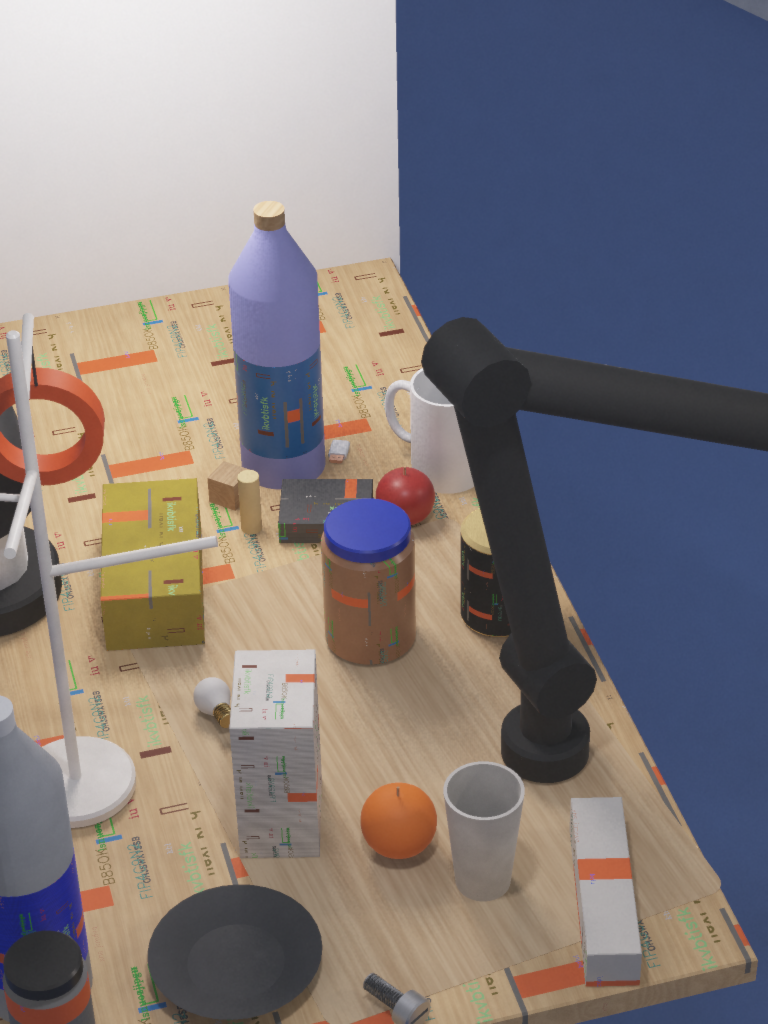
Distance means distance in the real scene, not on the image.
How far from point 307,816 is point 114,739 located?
24.1 cm

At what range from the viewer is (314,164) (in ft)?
8.78

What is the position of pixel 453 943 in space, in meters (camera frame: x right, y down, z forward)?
(0.058, 0.359, 1.964)

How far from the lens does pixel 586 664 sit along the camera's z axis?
203.7cm

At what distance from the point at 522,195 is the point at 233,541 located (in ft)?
7.95

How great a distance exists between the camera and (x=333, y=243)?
2747 millimetres

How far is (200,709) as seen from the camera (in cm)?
217.0

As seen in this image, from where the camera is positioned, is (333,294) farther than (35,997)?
Yes

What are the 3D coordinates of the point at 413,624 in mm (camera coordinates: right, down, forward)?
(28, 106, 2231)

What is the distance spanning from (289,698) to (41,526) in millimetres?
251

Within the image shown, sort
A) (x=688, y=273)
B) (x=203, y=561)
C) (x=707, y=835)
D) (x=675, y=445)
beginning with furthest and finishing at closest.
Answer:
(x=688, y=273) → (x=675, y=445) → (x=707, y=835) → (x=203, y=561)

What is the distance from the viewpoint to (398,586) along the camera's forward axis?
217.5 centimetres

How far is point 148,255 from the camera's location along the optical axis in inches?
105.83

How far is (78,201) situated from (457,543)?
61.3cm

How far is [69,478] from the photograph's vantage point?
2008 mm

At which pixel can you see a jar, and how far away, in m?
[47,981], 1.752 m

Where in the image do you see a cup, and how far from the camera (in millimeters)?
(483,827), 1929 millimeters

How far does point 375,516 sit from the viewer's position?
85.83 inches

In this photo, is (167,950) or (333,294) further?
(333,294)
